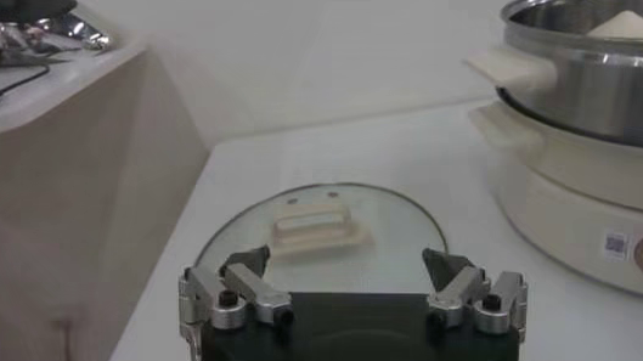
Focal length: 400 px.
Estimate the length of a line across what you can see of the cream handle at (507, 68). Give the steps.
Physical size ≈ 7.5 cm
Edges: (473, 56), (554, 84)
Size in pixels = √((554 - 473)² + (84 - 56)²) = 86 px
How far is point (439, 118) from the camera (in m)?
0.693
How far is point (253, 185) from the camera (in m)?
0.603
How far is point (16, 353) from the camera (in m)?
1.048
